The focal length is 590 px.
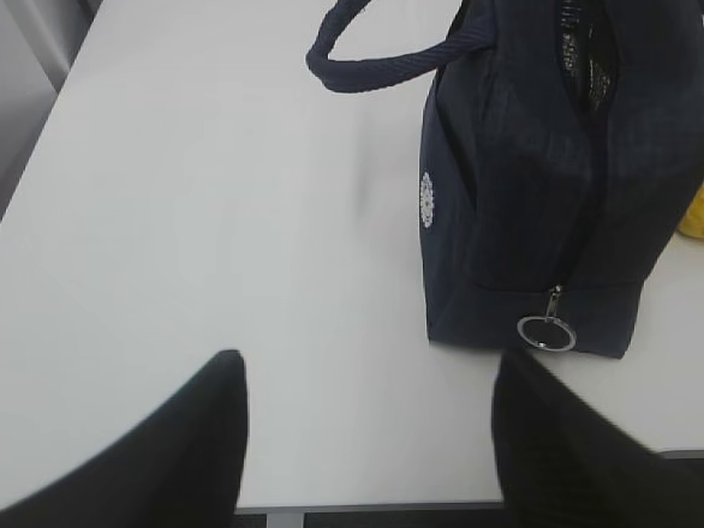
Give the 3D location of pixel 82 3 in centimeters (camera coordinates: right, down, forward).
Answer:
(-28.5, -27.7, 62.1)

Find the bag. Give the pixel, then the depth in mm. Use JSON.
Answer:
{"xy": [549, 148], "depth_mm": 230}

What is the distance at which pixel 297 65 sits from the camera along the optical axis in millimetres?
532

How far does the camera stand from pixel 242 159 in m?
0.468

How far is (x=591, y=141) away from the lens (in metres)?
0.231

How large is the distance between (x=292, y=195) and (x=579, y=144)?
0.830 feet

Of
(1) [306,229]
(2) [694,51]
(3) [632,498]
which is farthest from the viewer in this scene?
(1) [306,229]

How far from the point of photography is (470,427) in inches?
13.25

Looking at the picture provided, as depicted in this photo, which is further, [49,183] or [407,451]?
[49,183]

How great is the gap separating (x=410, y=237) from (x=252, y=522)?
0.669 feet

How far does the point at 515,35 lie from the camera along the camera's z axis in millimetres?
236

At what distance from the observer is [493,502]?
0.314 meters

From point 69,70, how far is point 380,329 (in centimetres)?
40.6

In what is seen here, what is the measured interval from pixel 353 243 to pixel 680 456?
0.230m

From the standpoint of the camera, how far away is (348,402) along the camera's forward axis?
35.0 centimetres

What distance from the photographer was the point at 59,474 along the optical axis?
33.7cm

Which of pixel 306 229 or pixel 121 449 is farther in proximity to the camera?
pixel 306 229

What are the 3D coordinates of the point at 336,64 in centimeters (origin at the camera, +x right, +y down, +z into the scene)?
(-0.7, -9.9, 28.9)
